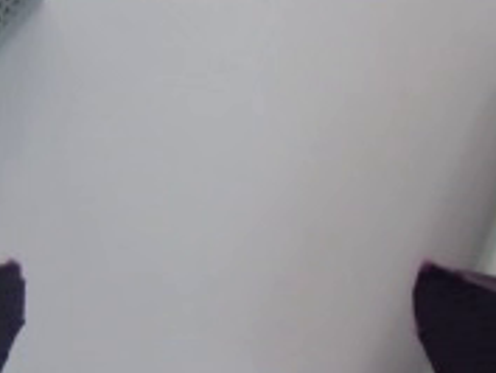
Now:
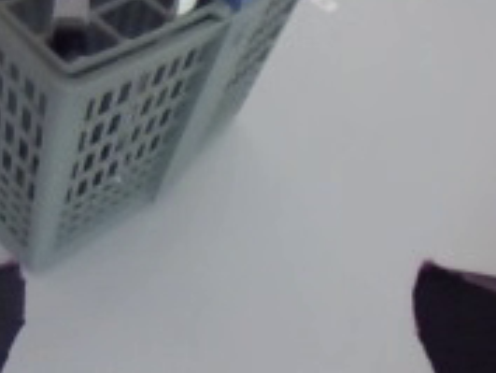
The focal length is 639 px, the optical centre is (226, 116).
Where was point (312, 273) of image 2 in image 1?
[132, 158]
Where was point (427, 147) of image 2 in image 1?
[263, 19]
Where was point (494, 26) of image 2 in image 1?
out of view
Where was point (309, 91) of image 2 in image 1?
out of view
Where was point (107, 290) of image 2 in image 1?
out of view
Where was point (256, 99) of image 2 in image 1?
out of view
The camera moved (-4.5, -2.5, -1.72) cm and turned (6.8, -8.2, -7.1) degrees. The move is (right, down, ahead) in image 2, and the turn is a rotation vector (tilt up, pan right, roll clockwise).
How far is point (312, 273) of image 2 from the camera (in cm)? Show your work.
In image 1: (132, 158)
Lens distortion: small
With the camera's turn undone = (132, 158) rotated by (-6.8, 8.2, 7.1) degrees = (214, 228)
Shift in x = 214 - 312 = -98 px
Pixels from centre = 214 - 226 = -12 px
Depth = (focal length * move right - pixels from centre * move ahead) / shift = (639 * (-4.5) - (-12) * (-1.72)) / (-98) = (-2875.5 - 20.64) / (-98) = -2896.14 / (-98) = 29.6 cm
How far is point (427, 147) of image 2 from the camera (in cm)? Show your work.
In image 1: (263, 19)
Lens distortion: too large to triangulate
Depth ≈ 37.0 cm
